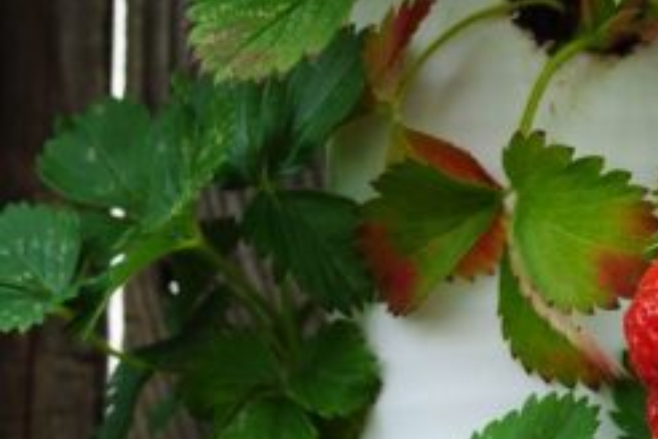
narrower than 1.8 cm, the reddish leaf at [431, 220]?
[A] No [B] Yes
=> [A] No
